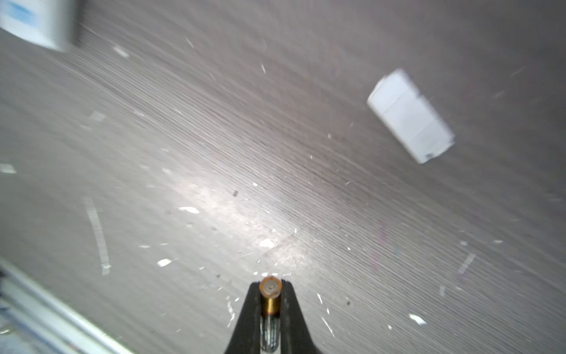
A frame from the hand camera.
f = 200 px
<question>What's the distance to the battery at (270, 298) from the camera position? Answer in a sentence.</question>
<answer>In this image, the depth of the battery at (270, 298) is roughly 0.08m.</answer>
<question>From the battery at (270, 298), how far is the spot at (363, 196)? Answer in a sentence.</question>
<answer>Measured point to point, the battery at (270, 298) and the spot at (363, 196) are 0.11m apart.</answer>
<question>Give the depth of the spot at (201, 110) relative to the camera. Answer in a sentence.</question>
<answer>Along the camera's viewing axis, the spot at (201, 110) is 0.16m out.</answer>
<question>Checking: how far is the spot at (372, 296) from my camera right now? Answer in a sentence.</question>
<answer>The spot at (372, 296) has a depth from the camera of 0.17m.</answer>
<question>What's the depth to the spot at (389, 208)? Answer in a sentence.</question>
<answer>The spot at (389, 208) lies at roughly 0.15m from the camera.</answer>
